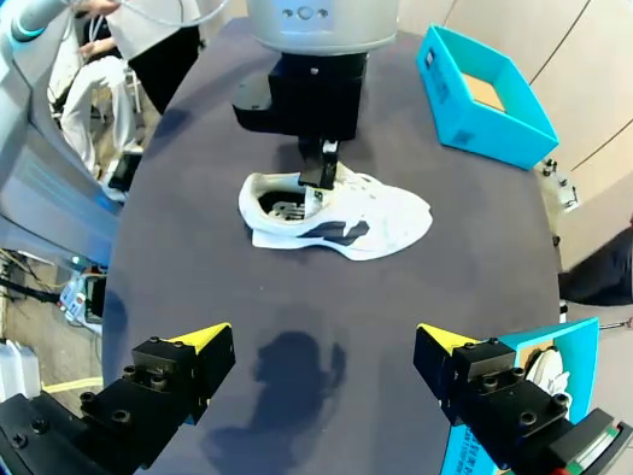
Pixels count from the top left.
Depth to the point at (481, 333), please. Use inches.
14.3

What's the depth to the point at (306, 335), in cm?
35.5

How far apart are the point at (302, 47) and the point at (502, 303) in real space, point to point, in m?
0.511

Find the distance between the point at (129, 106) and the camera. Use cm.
108.6

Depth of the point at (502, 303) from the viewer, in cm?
38.2

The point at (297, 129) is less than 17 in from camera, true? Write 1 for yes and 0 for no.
1

